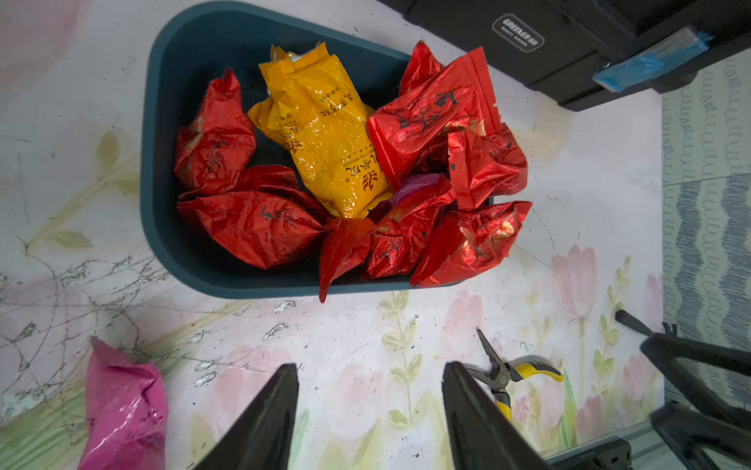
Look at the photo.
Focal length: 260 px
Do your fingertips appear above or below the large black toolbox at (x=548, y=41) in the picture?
The fingertips appear below the large black toolbox at (x=548, y=41) in the picture.
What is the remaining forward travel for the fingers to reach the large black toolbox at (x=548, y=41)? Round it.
The large black toolbox at (x=548, y=41): 26 cm.
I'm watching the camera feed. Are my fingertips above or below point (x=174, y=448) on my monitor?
In the image, the fingertips are above point (x=174, y=448).
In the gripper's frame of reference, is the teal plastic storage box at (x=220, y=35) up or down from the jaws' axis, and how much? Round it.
It's 11 cm up in the gripper's frame.
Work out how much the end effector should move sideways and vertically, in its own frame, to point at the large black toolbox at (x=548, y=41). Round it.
It's 18 cm to the right and 13 cm up.
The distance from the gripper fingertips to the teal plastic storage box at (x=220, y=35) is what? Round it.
Looks like 19 cm.
